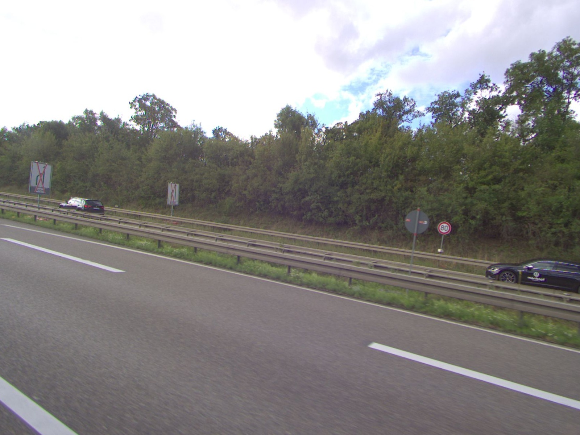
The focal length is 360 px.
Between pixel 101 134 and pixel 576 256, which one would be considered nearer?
pixel 576 256

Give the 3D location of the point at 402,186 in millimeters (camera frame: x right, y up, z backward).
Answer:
(8503, 2255, -27269)

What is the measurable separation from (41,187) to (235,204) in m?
14.7

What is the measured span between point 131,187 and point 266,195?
18.8 meters

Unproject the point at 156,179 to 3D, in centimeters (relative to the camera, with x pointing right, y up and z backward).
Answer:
(-1501, 404, -4008)

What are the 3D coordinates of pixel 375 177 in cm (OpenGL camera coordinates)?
(667, 301, -2836)

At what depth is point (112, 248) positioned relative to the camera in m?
12.6

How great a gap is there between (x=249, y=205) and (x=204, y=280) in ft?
82.2

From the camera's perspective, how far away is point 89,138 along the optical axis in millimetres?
52863

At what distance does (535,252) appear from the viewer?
21.8m

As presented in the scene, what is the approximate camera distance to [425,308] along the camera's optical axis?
8.55 meters

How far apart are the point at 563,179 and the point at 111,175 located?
45460 mm

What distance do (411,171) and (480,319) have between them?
21879 mm

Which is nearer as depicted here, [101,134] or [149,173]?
[149,173]

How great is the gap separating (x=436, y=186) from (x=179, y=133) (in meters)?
29.9

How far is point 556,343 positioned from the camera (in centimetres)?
701

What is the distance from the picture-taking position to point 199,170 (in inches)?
1505

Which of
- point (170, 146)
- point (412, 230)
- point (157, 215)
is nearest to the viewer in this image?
point (412, 230)

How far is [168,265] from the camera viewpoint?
1029 cm

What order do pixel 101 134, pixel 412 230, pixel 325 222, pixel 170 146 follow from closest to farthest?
1. pixel 412 230
2. pixel 325 222
3. pixel 170 146
4. pixel 101 134

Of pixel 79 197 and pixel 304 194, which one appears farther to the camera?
pixel 79 197

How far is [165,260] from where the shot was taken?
11229 millimetres

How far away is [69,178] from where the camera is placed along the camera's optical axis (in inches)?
1902
